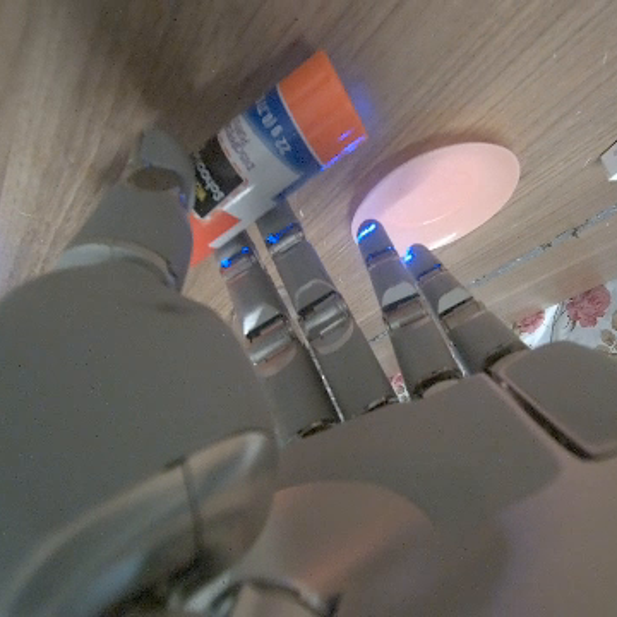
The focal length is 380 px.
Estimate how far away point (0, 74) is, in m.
0.111
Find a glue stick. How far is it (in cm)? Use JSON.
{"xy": [290, 136], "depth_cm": 11.1}
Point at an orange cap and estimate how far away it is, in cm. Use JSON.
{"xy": [312, 91], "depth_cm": 10.8}
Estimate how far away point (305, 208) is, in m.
0.205
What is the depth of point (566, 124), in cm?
20.1
